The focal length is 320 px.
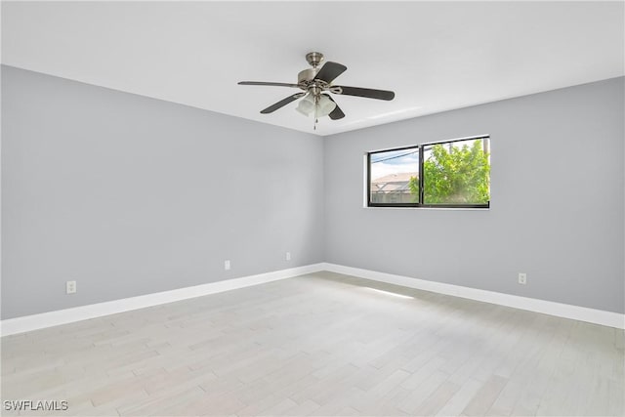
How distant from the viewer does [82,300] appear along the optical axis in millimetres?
3207

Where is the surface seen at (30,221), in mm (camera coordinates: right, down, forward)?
(-2601, 117, 2936)

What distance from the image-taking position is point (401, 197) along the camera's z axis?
4.87 metres

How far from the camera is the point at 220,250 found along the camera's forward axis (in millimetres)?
4301

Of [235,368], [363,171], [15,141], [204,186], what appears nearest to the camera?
[235,368]

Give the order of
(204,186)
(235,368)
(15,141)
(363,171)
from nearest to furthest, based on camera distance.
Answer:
(235,368)
(15,141)
(204,186)
(363,171)

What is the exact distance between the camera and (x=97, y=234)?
3.30m

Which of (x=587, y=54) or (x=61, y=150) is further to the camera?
(x=61, y=150)

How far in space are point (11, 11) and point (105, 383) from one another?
2.47 m

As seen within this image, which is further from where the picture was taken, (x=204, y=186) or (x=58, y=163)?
(x=204, y=186)

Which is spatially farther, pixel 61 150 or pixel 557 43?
pixel 61 150

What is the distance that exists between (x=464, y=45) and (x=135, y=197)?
3.53m

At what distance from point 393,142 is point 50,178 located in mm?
4155

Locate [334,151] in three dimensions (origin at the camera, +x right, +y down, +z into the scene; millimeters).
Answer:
(386, -996, 5594)

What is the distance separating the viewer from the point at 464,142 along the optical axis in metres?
4.18

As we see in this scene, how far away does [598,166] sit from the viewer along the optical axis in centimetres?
313

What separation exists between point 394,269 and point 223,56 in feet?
11.8

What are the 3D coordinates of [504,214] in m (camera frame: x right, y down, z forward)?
(2.24, 0.07, 3.71)

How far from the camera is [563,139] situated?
130 inches

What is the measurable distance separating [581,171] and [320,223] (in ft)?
11.9

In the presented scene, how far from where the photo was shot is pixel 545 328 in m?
3.00

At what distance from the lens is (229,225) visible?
4.41 m

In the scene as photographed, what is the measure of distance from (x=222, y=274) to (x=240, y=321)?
1281 mm
